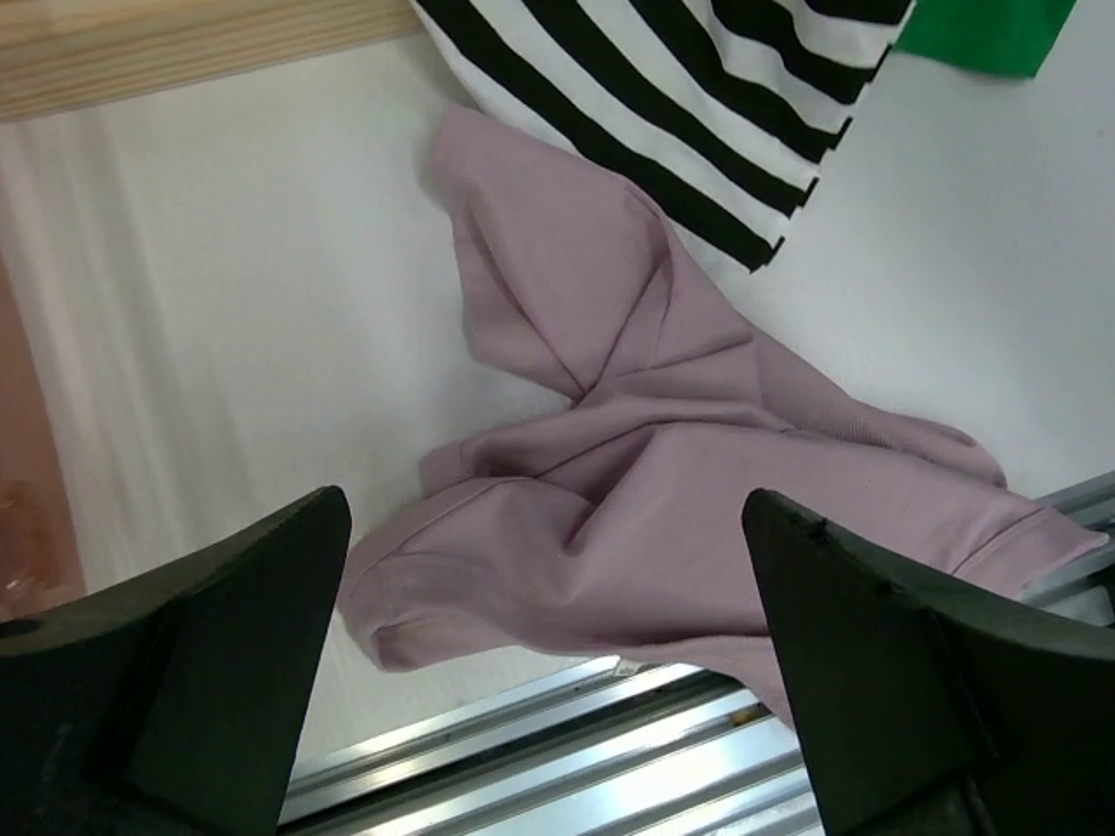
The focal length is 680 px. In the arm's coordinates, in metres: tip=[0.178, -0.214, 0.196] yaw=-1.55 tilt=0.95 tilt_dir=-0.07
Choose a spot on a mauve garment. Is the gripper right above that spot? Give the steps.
Mauve garment: at (697, 505)
Going straight down, the gripper lands at: (509, 495)
Gap right in the picture ≈ 0.085 m
Gap up in the picture ≈ -0.004 m
Picture right, in the arm's axes = (cos(yaw), sin(yaw)) = (cos(-1.55), sin(-1.55)) = (0.021, -1.000)
Picture up, in the arm's axes = (-sin(yaw), cos(yaw)) = (1.000, 0.021)
Move = gap right × picture right + gap up × picture up = 0.085 × (0.021, -1.000) + (-0.004) × (1.000, 0.021) = (-0.002, -0.085) m
New position = tip + move = (0.178, -0.214) + (-0.002, -0.085) = (0.176, -0.299) m
Distance to move = √((-0.002)² + (-0.085)²) = 0.085 m
Lined up (within 0.02 m)? 0.085 ≥ 0.02, so no
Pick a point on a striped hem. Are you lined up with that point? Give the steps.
Striped hem: at (697, 105)
Going straight down, the gripper lands at: (509, 495)
Gap right in the picture ≈ 0.096 m
Gap up in the picture ≈ 0.205 m
Picture right, in the arm's axes = (cos(yaw), sin(yaw)) = (cos(-1.55), sin(-1.55)) = (0.021, -1.000)
Picture up, in the arm's axes = (-sin(yaw), cos(yaw)) = (1.000, 0.021)
Move = gap right × picture right + gap up × picture up = 0.096 × (0.021, -1.000) + 0.205 × (1.000, 0.021) = (0.207, -0.092) m
New position = tip + move = (0.178, -0.214) + (0.207, -0.092) = (0.385, -0.306) m
Distance to move = √(0.207² + (-0.092)²) = 0.227 m
Lined up (within 0.02 m)? 0.227 ≥ 0.02, so no
